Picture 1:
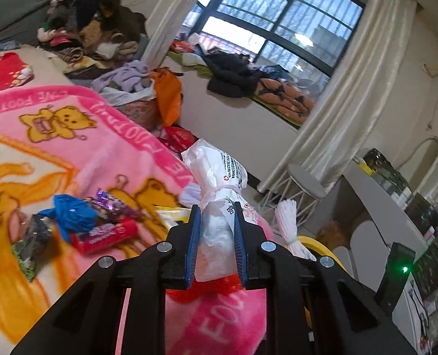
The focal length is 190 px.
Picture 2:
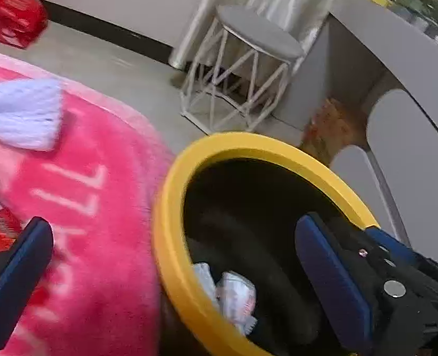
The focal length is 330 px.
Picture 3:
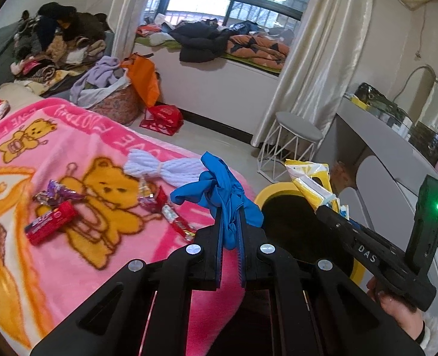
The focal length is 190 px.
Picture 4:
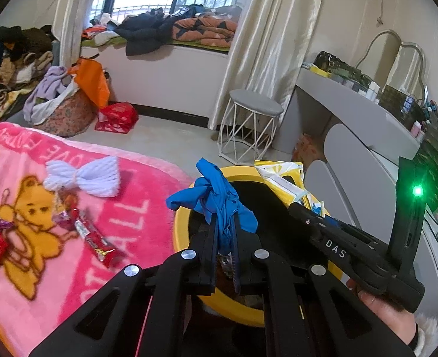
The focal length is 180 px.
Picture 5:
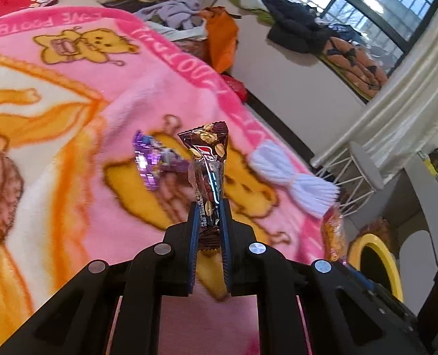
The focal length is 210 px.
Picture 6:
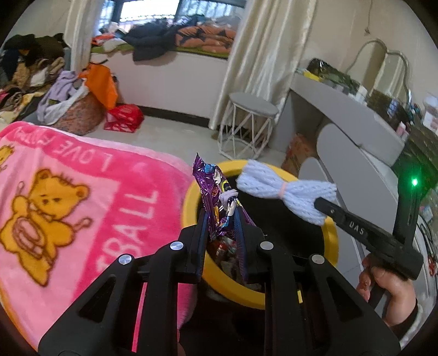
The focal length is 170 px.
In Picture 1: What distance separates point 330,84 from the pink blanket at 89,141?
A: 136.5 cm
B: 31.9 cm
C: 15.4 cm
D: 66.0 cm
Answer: A: 136.5 cm
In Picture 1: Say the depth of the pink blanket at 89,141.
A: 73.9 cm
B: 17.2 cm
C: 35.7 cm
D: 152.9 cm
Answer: C: 35.7 cm
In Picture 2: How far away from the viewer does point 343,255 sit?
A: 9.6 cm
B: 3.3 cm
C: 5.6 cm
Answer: A: 9.6 cm
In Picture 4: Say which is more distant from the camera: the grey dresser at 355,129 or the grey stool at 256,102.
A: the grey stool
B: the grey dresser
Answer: A: the grey stool
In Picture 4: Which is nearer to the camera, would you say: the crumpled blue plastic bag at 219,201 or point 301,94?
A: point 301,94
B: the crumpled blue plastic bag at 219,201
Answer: B: the crumpled blue plastic bag at 219,201
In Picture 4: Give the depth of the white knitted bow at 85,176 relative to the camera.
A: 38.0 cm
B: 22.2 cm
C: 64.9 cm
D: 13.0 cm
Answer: B: 22.2 cm
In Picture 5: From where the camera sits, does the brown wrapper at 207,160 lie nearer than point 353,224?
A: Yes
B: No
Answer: A: Yes
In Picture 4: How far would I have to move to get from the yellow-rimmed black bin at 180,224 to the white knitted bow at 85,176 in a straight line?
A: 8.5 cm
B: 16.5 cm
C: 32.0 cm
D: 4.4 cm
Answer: B: 16.5 cm
